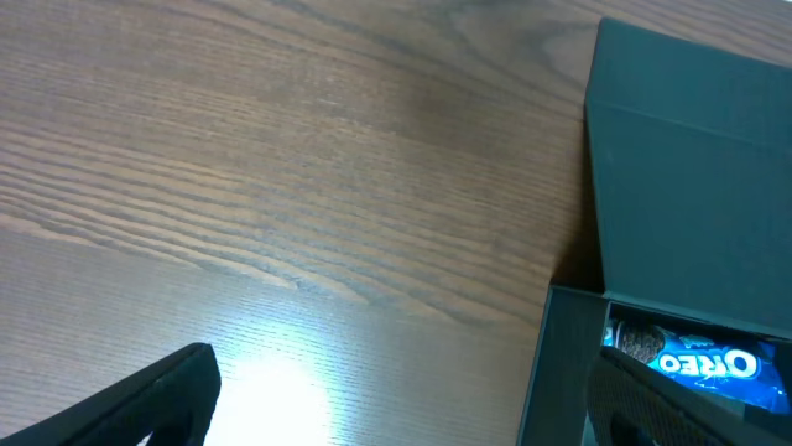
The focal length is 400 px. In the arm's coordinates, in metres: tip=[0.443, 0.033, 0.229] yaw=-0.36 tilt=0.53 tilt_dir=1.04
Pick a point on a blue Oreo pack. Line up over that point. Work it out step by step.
Blue Oreo pack: at (730, 371)
Going straight down, the gripper lands at: (368, 283)
Error right in the picture ≈ 0.282 m
Error up in the picture ≈ -0.064 m
Picture right, in the arm's axes = (cos(yaw), sin(yaw)) = (cos(-0.36), sin(-0.36)) = (0.936, -0.352)
Picture up, in the arm's axes = (-sin(yaw), cos(yaw)) = (0.352, 0.936)
Move = error right × picture right + error up × picture up = 0.282 × (0.936, -0.352) + (-0.064) × (0.352, 0.936) = (0.241, -0.159) m
New position = tip + move = (0.443, 0.033) + (0.241, -0.159) = (0.684, -0.126) m
Length of the move = √(0.241² + (-0.159)²) = 0.289 m
Lined up to begin with (within 0.02 m)? 0.289 ≥ 0.02, so no
